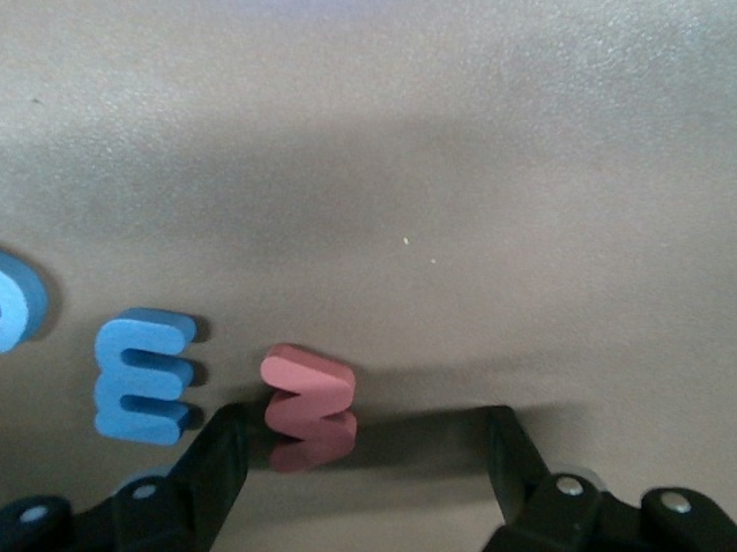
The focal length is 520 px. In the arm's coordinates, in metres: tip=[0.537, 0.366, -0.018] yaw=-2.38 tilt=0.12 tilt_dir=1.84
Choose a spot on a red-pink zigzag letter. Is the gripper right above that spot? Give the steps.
Red-pink zigzag letter: at (309, 408)
Going straight down, the gripper lands at: (366, 420)
Error right in the image ≈ -0.012 m
Error up in the image ≈ 0.017 m
Image right, in the arm's axes = (cos(yaw), sin(yaw)) = (cos(-2.38), sin(-2.38)) = (-0.724, -0.690)
Image up, in the arm's axes = (-sin(yaw), cos(yaw)) = (0.690, -0.724)
Move = error right × image right + error up × image up = -0.012 × (-0.724, -0.690) + 0.017 × (0.690, -0.724) = (0.020, -0.004) m
Goal = tip + move = (0.537, 0.366) + (0.020, -0.004) = (0.557, 0.362) m
Length of the move = √(0.020² + (-0.004)²) = 0.02040 m
Lined up (within 0.02 m)? 0.02040 ≥ 0.02, so no
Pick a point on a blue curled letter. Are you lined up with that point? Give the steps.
Blue curled letter: at (2, 296)
Going straight down, the gripper lands at: (366, 420)
Error right in the image ≈ -0.092 m
Error up in the image ≈ 0.049 m
Image right, in the arm's axes = (cos(yaw), sin(yaw)) = (cos(-2.38), sin(-2.38)) = (-0.724, -0.690)
Image up, in the arm's axes = (-sin(yaw), cos(yaw)) = (0.690, -0.724)
Move = error right × image right + error up × image up = -0.092 × (-0.724, -0.690) + 0.049 × (0.690, -0.724) = (0.100, 0.028) m
Goal = tip + move = (0.537, 0.366) + (0.100, 0.028) = (0.637, 0.394) m
Length of the move = √(0.100² + 0.028²) = 0.104 m
Lined up (within 0.02 m)? 0.104 ≥ 0.02, so no
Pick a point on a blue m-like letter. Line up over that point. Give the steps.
Blue m-like letter: at (141, 373)
Going straight down, the gripper lands at: (366, 420)
Error right in the image ≈ -0.057 m
Error up in the image ≈ 0.027 m
Image right, in the arm's axes = (cos(yaw), sin(yaw)) = (cos(-2.38), sin(-2.38)) = (-0.724, -0.690)
Image up, in the arm's axes = (-sin(yaw), cos(yaw)) = (0.690, -0.724)
Move = error right × image right + error up × image up = -0.057 × (-0.724, -0.690) + 0.027 × (0.690, -0.724) = (0.060, 0.020) m
Goal = tip + move = (0.537, 0.366) + (0.060, 0.020) = (0.597, 0.386) m
Length of the move = √(0.060² + 0.020²) = 0.063 m
Lined up already (within 0.02 m)? 0.063 ≥ 0.02, so no
